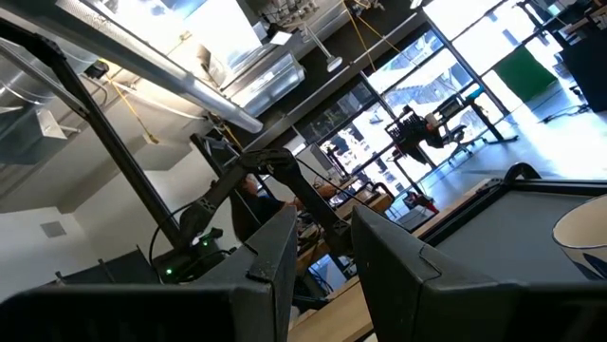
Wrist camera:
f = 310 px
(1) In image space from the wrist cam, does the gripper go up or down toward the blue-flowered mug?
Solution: down
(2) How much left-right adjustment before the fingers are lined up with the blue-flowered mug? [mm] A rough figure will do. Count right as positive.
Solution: 234
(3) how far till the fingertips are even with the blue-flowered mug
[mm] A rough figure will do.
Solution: 142
